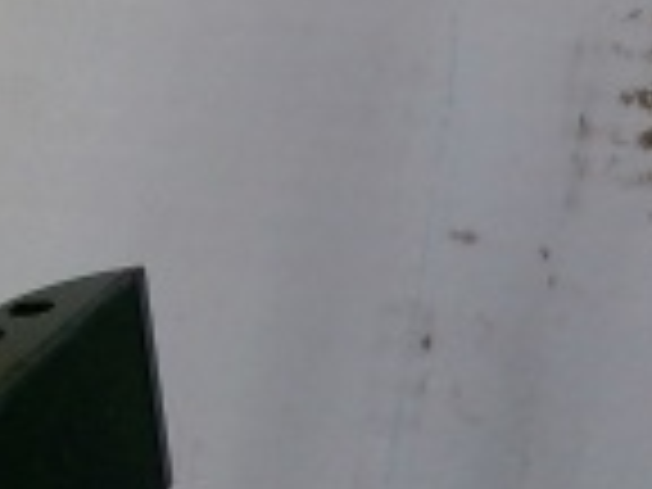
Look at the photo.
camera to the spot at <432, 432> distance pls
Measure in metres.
0.274 m

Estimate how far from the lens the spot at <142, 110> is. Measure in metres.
0.303 m

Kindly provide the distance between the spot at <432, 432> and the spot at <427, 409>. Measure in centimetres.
0.6 cm

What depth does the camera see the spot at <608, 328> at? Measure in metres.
0.263 m

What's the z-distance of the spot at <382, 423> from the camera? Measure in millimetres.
278 mm

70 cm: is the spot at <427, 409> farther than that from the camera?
No

